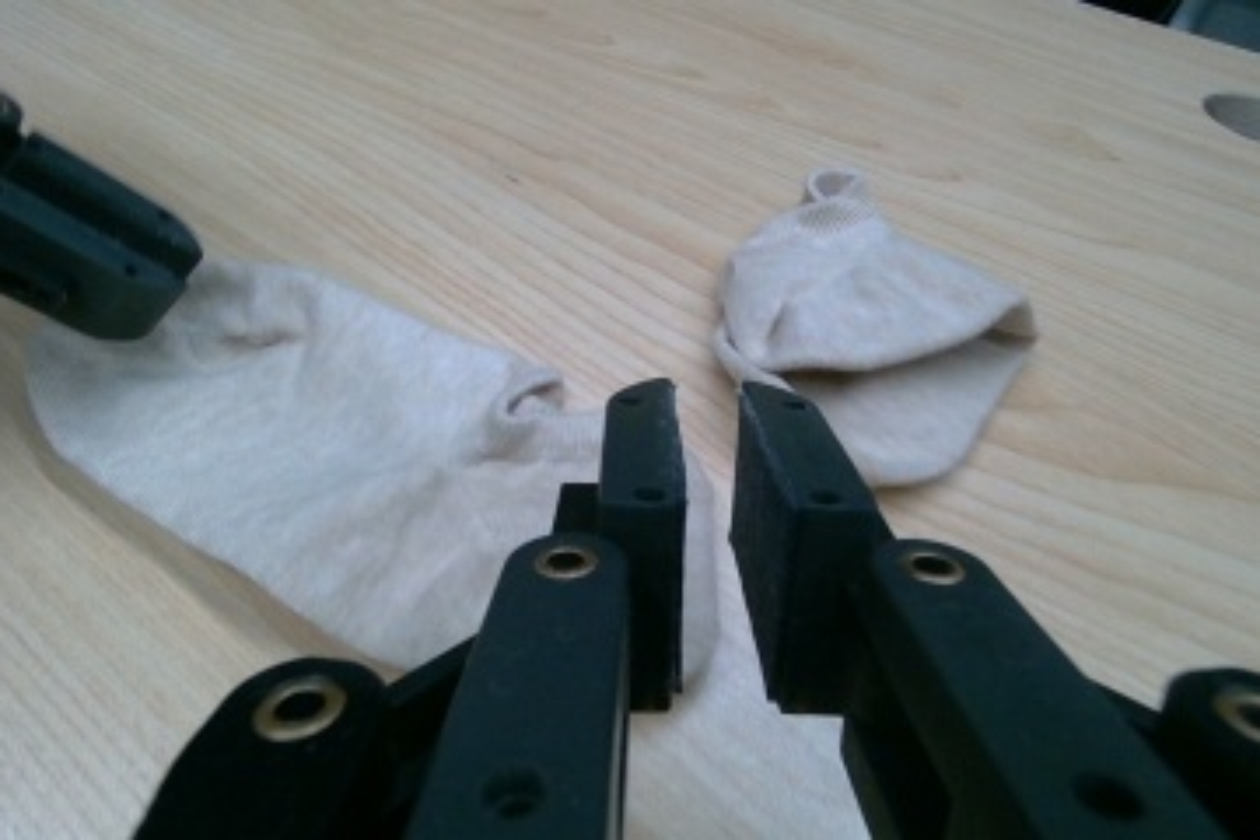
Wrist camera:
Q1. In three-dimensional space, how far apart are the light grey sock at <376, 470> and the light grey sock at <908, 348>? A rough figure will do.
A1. about 13cm

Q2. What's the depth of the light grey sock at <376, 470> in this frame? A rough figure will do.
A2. about 17cm

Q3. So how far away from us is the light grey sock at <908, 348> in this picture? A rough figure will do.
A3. about 19cm

